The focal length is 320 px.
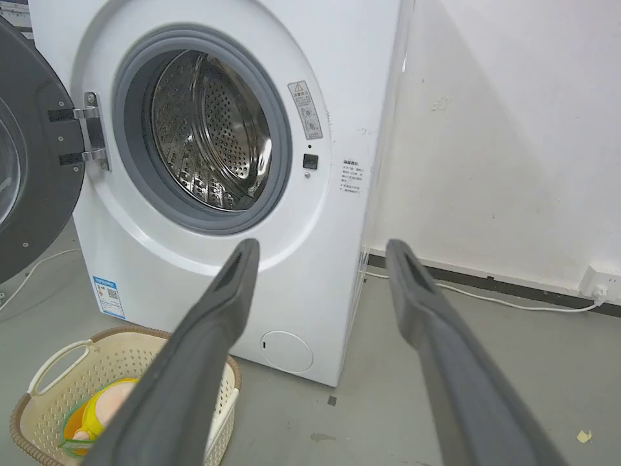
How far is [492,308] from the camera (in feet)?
3.14

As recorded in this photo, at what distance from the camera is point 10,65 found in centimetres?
43.9

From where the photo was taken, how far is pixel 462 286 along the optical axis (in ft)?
3.42

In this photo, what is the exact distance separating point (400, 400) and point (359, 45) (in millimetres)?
663

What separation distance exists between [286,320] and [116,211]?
0.40 metres

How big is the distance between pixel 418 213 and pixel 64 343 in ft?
3.28

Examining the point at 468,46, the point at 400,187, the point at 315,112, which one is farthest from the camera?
the point at 400,187

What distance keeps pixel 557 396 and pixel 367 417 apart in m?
0.45

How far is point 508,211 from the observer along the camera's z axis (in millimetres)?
912

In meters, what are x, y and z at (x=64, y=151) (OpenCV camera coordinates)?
(-0.420, -0.139, 0.534)

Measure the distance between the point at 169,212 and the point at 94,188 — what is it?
16.2cm

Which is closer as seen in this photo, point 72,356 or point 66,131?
point 66,131

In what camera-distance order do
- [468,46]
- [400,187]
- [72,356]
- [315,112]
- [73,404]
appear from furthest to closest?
[400,187] > [468,46] > [72,356] > [73,404] > [315,112]

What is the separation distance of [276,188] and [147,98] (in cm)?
31.4

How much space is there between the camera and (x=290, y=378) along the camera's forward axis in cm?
69.7

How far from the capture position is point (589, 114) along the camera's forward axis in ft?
2.48

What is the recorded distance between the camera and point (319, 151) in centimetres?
46.9

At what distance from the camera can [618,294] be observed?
34.93 inches

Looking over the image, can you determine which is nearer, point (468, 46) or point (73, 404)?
point (73, 404)

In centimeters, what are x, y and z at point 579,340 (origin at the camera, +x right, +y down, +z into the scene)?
(74.3, 29.6, 84.7)

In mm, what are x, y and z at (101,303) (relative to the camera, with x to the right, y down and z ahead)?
(-507, 170, 769)

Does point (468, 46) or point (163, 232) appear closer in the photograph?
point (163, 232)

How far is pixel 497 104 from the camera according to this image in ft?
2.65
